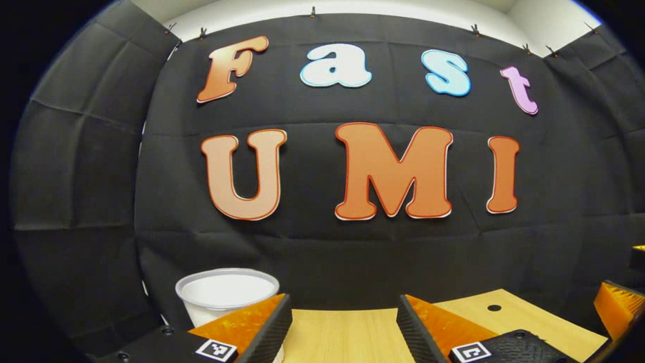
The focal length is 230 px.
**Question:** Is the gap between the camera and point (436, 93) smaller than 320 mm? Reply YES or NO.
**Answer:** NO

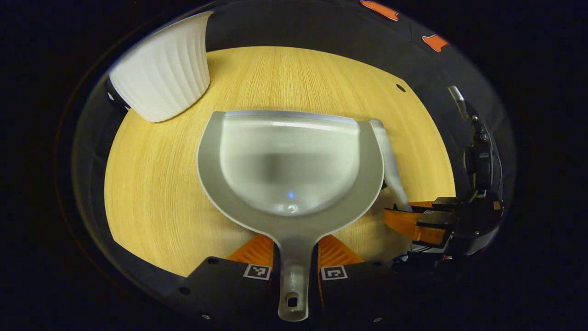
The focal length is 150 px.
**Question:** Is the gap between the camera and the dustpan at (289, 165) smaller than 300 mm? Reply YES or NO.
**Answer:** YES

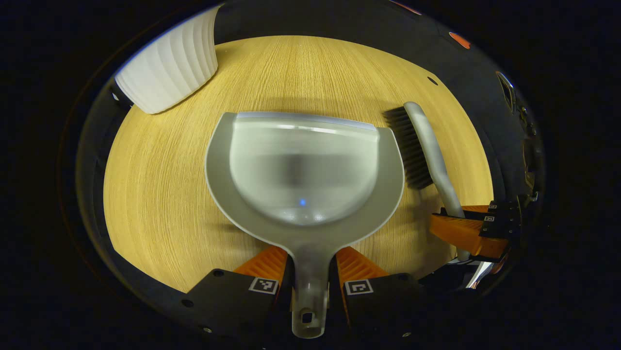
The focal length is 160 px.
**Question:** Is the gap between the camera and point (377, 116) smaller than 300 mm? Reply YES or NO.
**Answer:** YES

